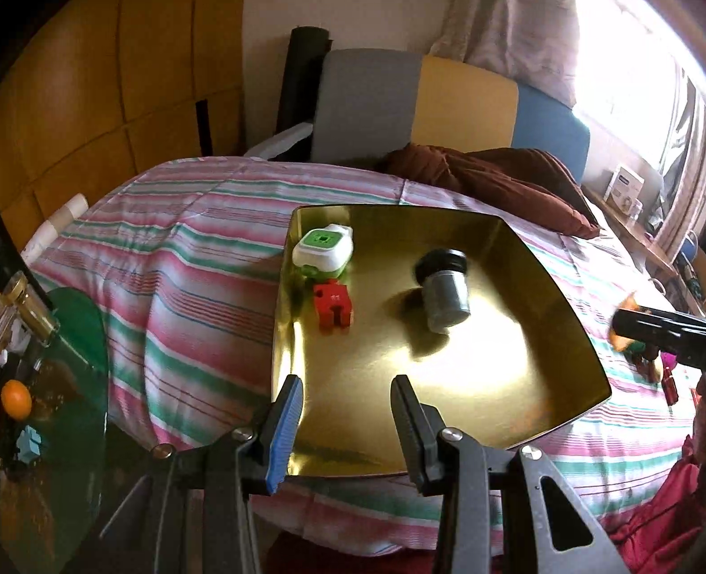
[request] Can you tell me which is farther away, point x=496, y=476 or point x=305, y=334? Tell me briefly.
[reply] Point x=305, y=334 is the more distant one.
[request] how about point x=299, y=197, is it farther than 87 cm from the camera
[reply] no
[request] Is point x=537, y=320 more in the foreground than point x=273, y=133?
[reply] yes
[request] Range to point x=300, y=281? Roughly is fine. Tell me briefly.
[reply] I'd estimate 28 cm.
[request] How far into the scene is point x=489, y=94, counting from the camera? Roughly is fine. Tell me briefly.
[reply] Somewhere near 74 cm.
